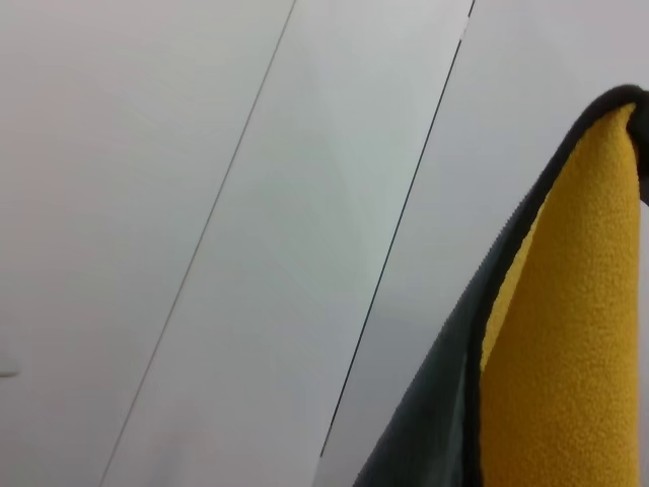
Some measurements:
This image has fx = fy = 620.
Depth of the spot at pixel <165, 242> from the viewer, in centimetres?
58.5 centimetres
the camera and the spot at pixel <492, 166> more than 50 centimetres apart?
yep
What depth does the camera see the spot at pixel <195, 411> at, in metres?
0.624 metres
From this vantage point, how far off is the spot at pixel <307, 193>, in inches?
30.7 inches
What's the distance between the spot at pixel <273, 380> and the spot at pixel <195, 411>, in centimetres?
15.6 centimetres
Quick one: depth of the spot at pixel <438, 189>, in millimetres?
972 millimetres
